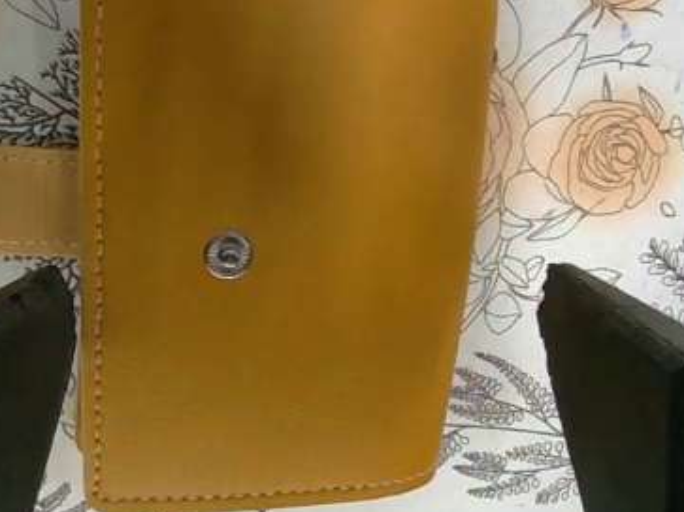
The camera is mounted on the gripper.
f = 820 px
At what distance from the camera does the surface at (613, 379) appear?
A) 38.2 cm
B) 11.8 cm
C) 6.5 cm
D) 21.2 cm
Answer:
B
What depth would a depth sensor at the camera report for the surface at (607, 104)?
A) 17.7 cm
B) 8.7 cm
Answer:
A
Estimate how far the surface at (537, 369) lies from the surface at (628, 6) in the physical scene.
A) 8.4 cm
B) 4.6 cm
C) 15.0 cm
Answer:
A
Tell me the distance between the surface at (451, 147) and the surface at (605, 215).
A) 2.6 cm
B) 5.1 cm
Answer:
B
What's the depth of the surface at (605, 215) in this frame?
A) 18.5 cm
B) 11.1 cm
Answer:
A
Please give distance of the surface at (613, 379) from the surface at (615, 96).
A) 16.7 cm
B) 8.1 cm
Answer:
B
